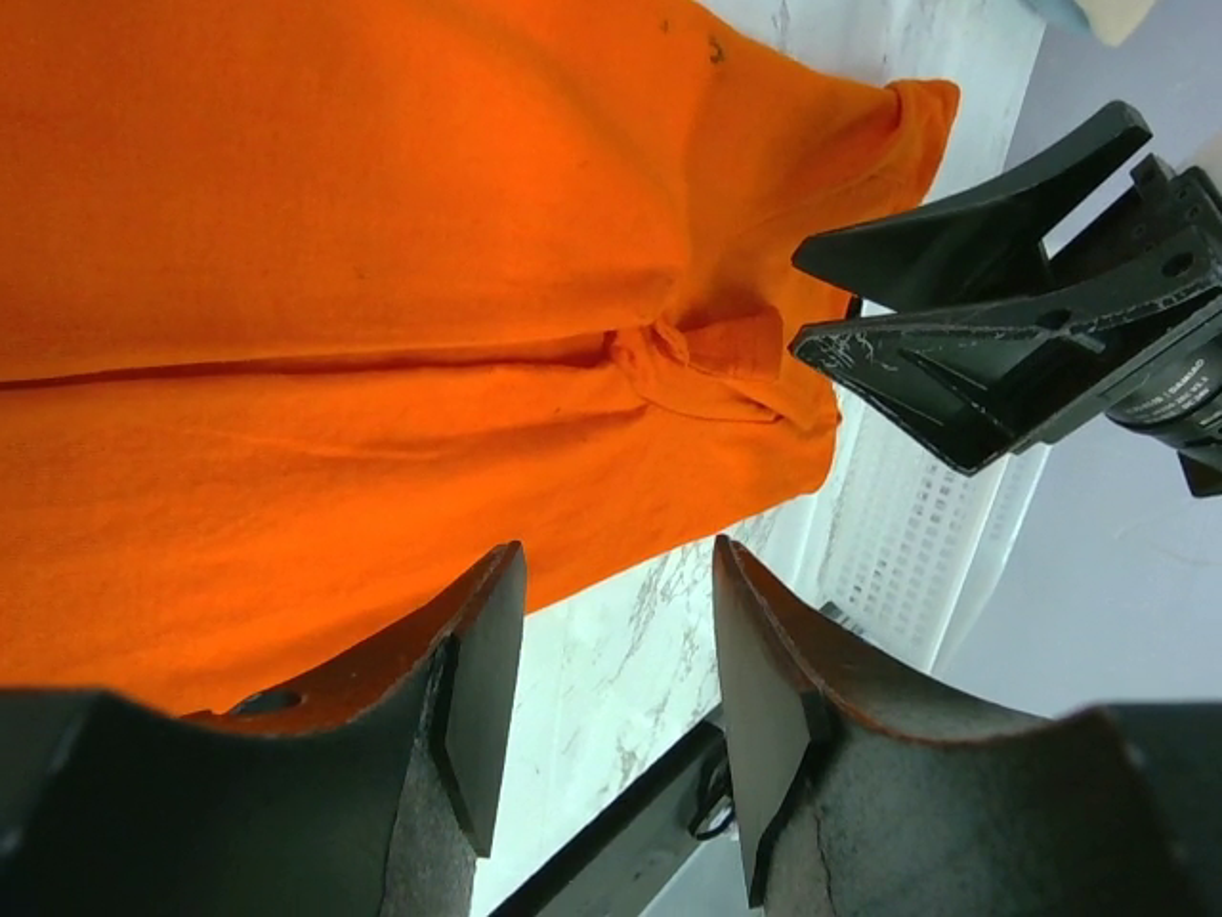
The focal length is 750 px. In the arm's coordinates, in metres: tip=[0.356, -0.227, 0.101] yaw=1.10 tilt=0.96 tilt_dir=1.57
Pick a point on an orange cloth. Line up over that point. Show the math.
Orange cloth: pixel (388, 287)
Spot straight below the gripper: (360, 437)
Offset right in the image ~ 0.014 m
Offset up in the image ~ 0.037 m
Image right, in the arm's axes = (cos(yaw), sin(yaw)) = (cos(1.10), sin(1.10)) = (0.454, 0.891)
Image up, in the arm's axes = (-sin(yaw), cos(yaw)) = (-0.891, 0.454)
Move = offset right * image right + offset up * image up = 0.014 * (0.454, 0.891) + 0.037 * (-0.891, 0.454) = (-0.027, 0.029) m
New position = tip + move = (0.356, -0.227) + (-0.027, 0.029) = (0.329, -0.198) m
Distance to move = sqrt((-0.027)**2 + 0.029**2) = 0.040 m
Lined up before moving (within 0.02 m)? 0.040 >= 0.02, so no
